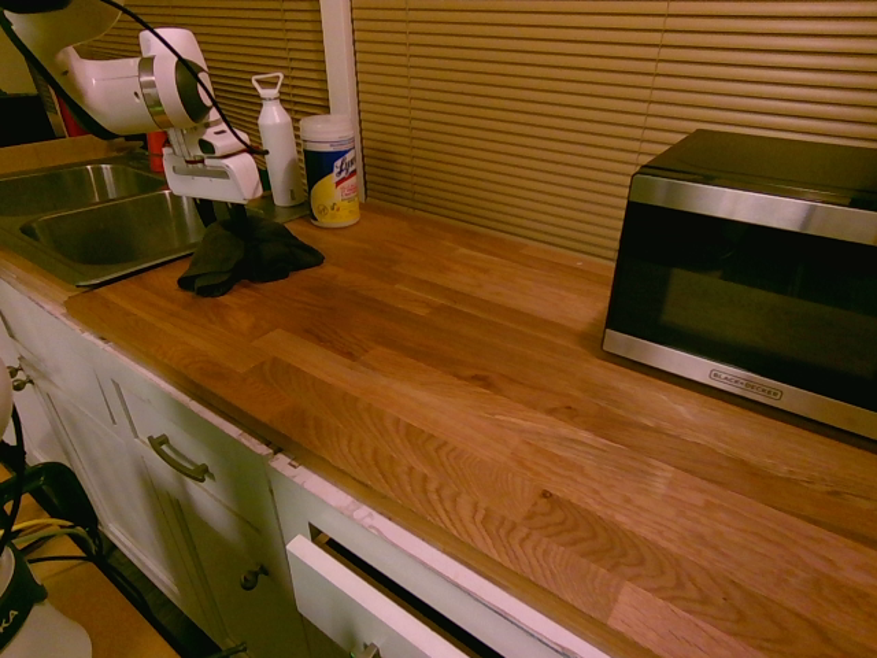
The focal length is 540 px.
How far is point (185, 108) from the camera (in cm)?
73.2
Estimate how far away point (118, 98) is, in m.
0.710
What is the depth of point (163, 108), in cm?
72.6
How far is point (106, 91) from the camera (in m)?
0.706
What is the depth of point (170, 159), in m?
0.906
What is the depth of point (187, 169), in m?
0.900
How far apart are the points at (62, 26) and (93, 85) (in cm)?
18.7
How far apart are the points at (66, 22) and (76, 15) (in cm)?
1.6
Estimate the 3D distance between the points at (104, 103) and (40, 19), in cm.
19.3
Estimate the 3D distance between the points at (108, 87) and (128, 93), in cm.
2.4
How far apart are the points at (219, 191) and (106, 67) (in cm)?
22.2
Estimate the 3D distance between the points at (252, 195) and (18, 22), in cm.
35.6
